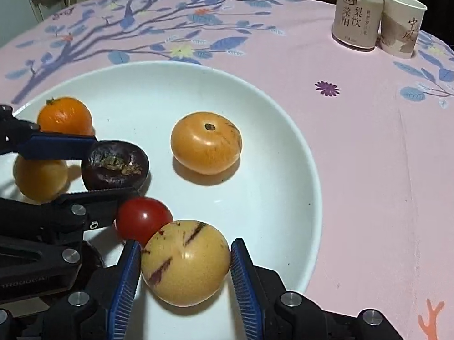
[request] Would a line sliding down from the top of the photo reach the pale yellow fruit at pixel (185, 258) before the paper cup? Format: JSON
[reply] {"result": "no"}
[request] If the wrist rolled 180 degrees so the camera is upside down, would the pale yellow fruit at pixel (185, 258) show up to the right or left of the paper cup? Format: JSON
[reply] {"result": "right"}
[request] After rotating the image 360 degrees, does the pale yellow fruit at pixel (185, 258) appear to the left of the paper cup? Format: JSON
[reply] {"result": "yes"}
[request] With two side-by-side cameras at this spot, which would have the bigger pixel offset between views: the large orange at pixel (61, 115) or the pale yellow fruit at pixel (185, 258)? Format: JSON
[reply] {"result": "the pale yellow fruit"}
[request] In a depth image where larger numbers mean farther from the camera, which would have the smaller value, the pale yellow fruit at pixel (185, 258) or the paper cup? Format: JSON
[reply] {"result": "the pale yellow fruit"}
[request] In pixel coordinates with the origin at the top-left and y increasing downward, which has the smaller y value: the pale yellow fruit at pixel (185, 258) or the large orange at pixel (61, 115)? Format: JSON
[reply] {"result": "the large orange"}
